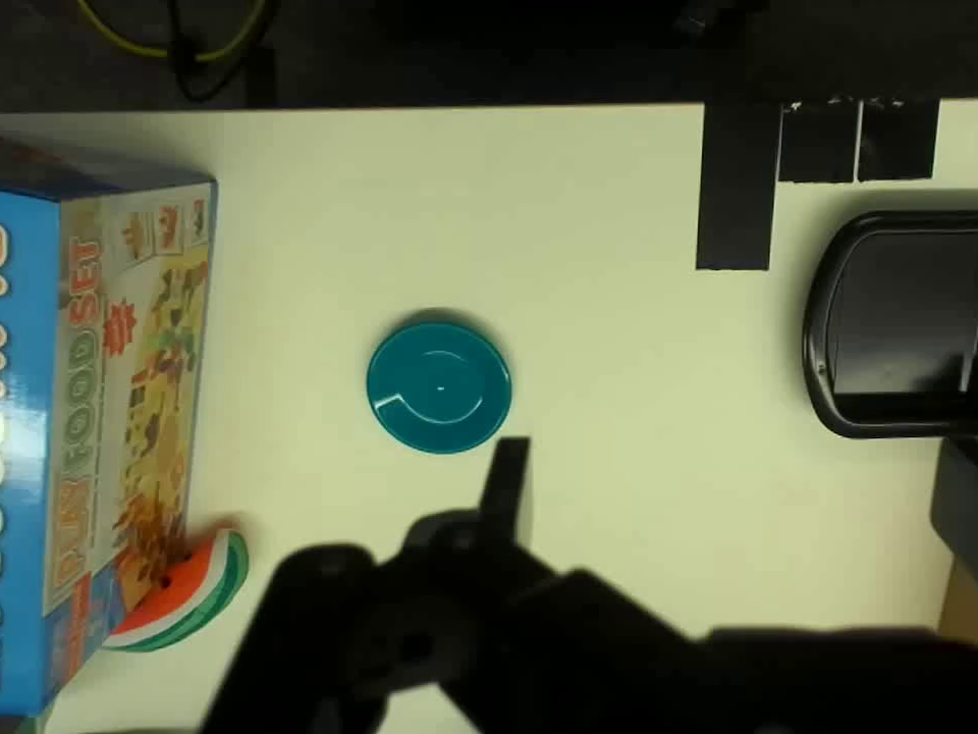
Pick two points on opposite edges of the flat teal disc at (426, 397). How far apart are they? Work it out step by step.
Real size ≈ 9.9 cm
Endpoints: (390, 434), (488, 336)
Size in pixels = √((488 - 390)² + (434 - 336)²) = 139 px
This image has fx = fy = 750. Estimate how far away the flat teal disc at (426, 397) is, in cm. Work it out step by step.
Depth = focal length · real size / size in pixels = 750 · 9.9 / 139 = 53.4 cm
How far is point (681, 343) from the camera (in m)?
0.521
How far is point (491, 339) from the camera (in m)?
0.517
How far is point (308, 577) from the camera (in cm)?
10.4
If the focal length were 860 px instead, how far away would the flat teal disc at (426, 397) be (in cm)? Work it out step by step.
Depth = focal length · real size / size in pixels = 860 · 9.9 / 139 = 61.3 cm
